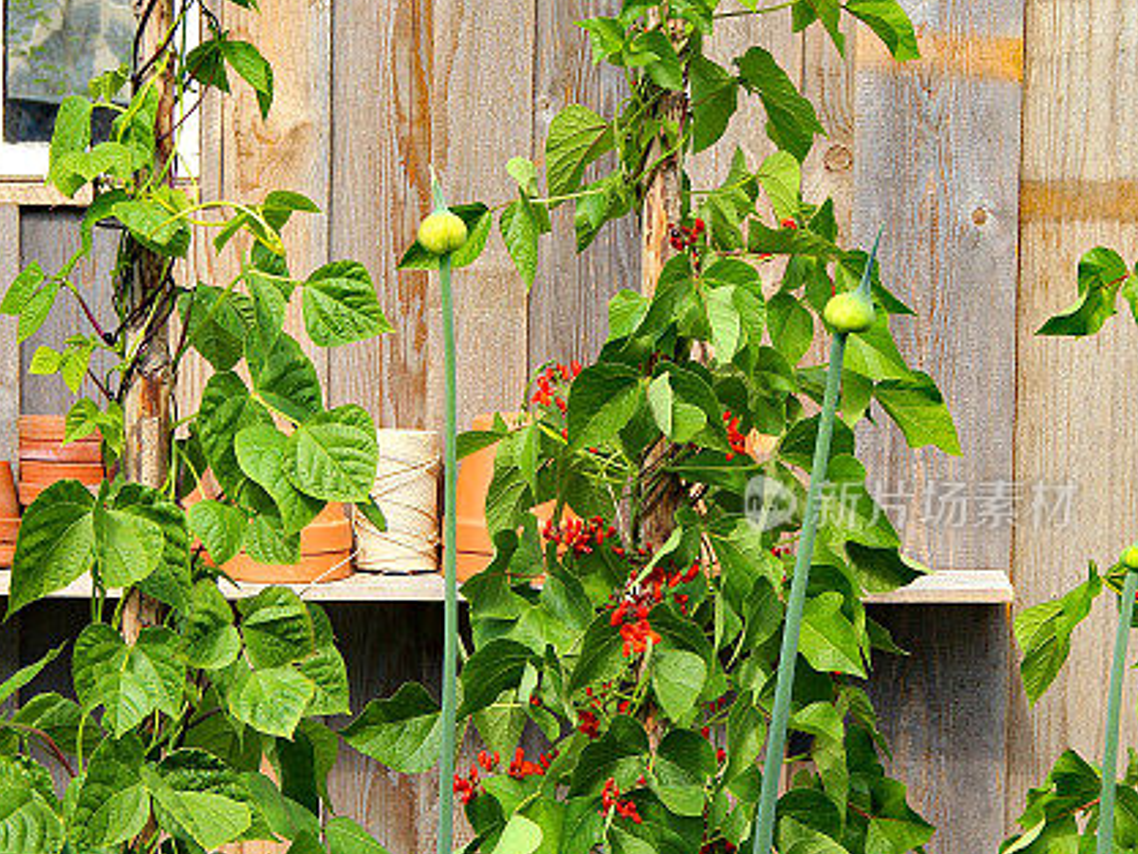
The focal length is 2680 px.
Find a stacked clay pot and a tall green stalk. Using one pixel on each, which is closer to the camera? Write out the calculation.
Stacked clay pot: pixel (476, 511), depth ≈ 291.5 cm
Tall green stalk: pixel (781, 735), depth ≈ 218.0 cm
Depths: 218.0 < 291.5
Closer to the camera: tall green stalk
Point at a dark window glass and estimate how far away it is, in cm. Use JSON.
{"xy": [64, 4], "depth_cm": 311.7}
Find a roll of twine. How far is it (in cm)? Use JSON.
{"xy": [402, 506], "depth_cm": 295.5}
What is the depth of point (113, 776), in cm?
228.4
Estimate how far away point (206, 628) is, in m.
2.32
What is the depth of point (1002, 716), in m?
3.07
